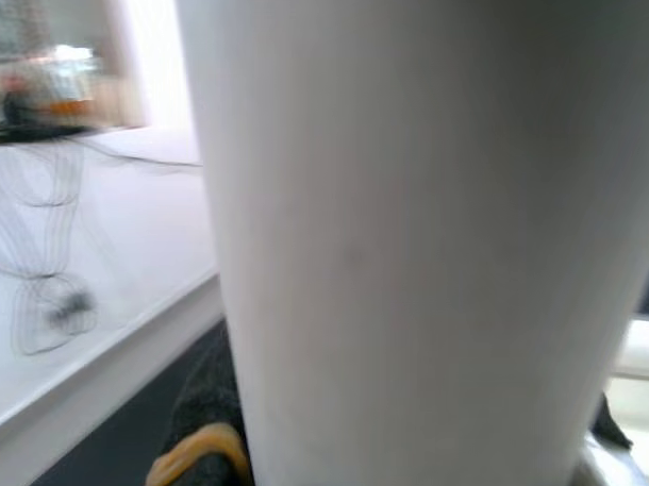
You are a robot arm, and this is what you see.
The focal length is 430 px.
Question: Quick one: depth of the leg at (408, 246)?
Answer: Looks like 4.6 centimeters.

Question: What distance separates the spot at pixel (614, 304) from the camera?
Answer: Maybe 5.2 centimeters.

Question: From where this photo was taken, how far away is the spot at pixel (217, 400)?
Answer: I'd say 6.9 centimeters.

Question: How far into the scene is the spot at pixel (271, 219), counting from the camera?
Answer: Approximately 5.1 centimeters.

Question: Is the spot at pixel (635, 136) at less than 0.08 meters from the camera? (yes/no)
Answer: Yes.

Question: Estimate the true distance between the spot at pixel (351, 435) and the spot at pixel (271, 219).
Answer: 3.2 centimeters

